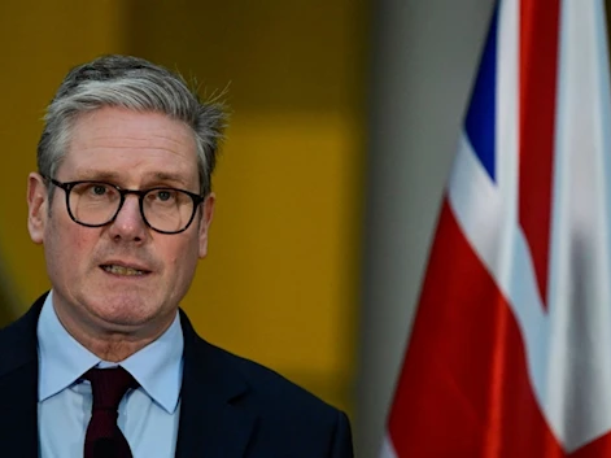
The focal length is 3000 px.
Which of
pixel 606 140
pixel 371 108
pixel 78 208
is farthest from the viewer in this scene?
pixel 371 108

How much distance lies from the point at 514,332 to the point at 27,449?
55.3 inches

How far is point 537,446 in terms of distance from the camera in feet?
17.5

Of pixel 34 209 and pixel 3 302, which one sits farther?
pixel 3 302

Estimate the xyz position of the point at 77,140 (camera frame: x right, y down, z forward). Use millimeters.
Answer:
(-328, -127, 4306)

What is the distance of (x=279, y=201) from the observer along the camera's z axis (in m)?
8.12

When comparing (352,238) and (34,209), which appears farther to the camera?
(352,238)

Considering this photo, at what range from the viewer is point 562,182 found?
5386 mm

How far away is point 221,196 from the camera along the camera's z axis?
8147 mm

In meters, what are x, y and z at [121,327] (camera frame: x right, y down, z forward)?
(-0.27, 0.14, 4.31)

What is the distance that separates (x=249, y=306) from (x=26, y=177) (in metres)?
0.70

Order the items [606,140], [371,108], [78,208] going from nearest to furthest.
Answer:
[78,208]
[606,140]
[371,108]

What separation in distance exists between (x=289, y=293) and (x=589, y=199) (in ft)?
9.27

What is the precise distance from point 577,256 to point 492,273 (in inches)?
6.2

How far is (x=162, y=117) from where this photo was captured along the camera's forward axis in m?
4.37

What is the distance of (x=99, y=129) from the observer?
4.29 meters

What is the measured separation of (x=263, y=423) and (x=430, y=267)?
3.54ft

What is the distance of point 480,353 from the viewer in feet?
17.7

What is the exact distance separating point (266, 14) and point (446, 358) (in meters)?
2.85

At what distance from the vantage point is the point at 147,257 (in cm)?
424

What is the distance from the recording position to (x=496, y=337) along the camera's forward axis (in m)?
5.37

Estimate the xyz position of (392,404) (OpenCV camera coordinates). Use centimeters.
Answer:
(16, 33, 557)
